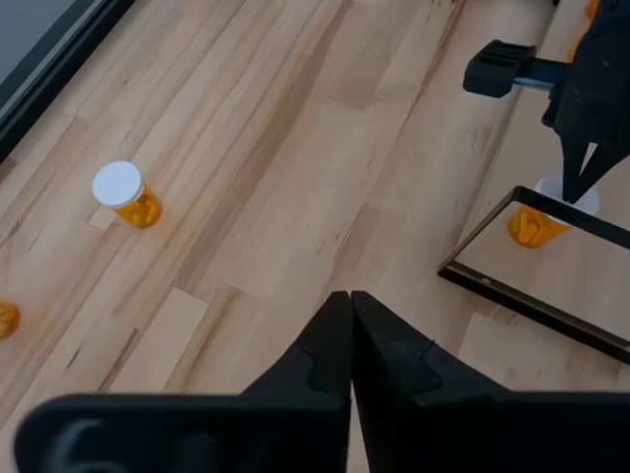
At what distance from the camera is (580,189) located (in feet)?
1.040

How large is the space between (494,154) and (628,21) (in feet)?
0.792

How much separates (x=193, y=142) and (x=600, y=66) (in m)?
0.384

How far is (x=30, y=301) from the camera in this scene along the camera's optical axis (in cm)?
41.9

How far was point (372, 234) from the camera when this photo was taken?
438mm

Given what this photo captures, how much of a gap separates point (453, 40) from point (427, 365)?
1.811 feet

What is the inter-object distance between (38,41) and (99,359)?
1.297 feet

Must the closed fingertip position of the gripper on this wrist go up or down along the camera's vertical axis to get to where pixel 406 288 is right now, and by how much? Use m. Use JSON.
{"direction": "down", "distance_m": 0.031}

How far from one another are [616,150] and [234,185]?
0.338m

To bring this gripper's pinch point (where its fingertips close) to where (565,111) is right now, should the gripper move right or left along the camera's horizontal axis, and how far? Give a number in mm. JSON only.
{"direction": "right", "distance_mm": 147}

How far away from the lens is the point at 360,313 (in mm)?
91

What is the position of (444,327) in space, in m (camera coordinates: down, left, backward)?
(0.087, -0.123, -0.404)

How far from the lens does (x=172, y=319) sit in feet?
1.347

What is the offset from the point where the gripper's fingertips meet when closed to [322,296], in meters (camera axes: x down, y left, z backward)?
(0.039, 0.003, -0.307)

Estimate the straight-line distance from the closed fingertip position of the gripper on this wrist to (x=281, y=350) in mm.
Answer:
306

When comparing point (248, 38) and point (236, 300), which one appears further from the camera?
point (248, 38)

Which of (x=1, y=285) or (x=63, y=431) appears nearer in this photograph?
(x=63, y=431)

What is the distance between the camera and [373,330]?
0.081m

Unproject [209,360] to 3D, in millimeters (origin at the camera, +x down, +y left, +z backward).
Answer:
(116, 99, -397)

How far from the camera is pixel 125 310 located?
16.31 inches

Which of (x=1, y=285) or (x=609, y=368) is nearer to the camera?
(x=609, y=368)

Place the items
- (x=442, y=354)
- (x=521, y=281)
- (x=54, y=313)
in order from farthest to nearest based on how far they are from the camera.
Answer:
(x=54, y=313), (x=521, y=281), (x=442, y=354)

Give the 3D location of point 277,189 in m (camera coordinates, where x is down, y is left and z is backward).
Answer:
(-0.050, 0.040, -0.457)

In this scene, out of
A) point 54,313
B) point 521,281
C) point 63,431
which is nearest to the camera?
point 63,431

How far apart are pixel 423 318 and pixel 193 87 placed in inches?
14.62

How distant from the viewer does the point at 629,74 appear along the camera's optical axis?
0.236 metres

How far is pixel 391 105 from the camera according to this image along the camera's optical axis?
1.618 feet
